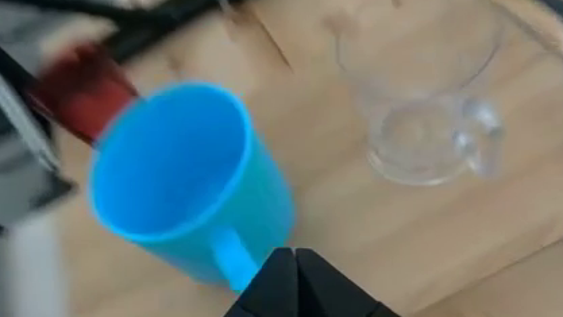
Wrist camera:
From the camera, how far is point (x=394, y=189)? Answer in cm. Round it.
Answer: About 27 cm.
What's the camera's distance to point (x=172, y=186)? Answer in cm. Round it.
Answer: About 26 cm.
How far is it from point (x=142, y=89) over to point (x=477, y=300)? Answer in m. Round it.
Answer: About 0.49 m.
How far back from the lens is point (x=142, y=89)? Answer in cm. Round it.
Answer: About 61 cm.
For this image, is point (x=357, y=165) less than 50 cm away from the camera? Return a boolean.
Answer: True
